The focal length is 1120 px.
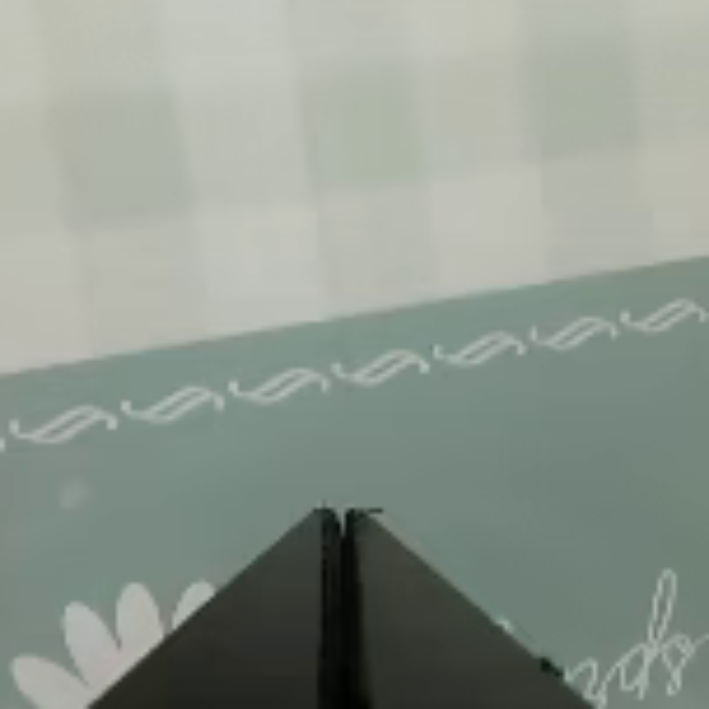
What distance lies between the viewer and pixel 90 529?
349 mm

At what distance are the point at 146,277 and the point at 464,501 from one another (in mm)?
128

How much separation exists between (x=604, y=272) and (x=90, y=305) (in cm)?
17.1

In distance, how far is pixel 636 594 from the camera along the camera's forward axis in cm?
39.2

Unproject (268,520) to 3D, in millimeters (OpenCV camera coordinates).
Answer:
(-28, 54, 362)

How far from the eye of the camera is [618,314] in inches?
15.19

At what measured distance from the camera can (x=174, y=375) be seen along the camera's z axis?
353mm

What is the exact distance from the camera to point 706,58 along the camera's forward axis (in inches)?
15.24

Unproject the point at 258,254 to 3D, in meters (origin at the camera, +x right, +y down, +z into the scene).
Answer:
(-0.030, -0.032, 0.357)

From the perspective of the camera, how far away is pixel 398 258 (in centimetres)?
36.8

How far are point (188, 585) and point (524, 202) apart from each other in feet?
0.548

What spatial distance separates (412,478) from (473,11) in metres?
0.154

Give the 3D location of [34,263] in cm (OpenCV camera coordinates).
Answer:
(-9.7, -2.8, 34.2)

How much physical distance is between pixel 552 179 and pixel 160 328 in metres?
0.139

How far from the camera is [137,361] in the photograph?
35.0cm

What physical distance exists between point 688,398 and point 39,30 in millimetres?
246

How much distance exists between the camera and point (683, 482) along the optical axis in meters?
0.394

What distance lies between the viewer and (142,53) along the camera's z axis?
1.134 feet
